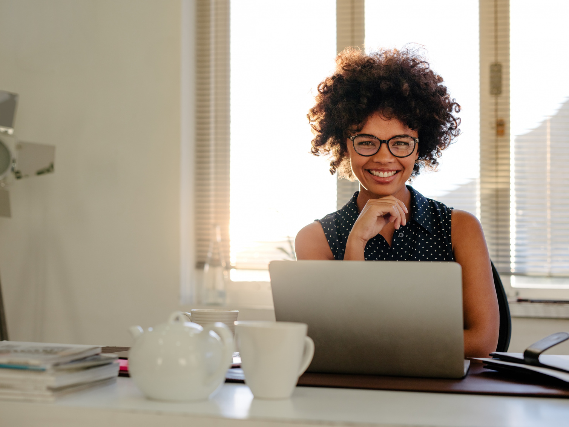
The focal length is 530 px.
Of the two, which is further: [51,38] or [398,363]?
[51,38]

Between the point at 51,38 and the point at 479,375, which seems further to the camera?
the point at 51,38

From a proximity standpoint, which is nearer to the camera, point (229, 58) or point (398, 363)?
point (398, 363)

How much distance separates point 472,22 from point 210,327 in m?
2.42

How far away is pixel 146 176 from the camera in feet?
8.62

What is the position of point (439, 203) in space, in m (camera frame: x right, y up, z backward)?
(0.49, 0.03, -1.69)

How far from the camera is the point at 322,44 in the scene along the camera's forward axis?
9.03 ft

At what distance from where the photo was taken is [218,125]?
2.80 metres

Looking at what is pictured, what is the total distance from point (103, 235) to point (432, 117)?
176 cm

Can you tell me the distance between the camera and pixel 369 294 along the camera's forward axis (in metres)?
0.78

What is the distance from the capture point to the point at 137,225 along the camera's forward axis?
103 inches

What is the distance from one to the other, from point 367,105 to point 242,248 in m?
1.35

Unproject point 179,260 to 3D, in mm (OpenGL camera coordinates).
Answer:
(-524, -236, -2604)

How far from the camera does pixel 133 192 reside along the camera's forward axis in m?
2.63

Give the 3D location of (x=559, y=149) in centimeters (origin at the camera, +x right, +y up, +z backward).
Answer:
(129, 30, -250)

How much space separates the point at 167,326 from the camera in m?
0.69

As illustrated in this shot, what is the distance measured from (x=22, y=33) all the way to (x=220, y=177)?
1287 millimetres

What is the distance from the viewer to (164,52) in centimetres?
263

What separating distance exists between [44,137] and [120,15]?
739 millimetres

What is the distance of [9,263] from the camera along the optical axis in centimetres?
274

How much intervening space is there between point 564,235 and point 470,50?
1.00 m
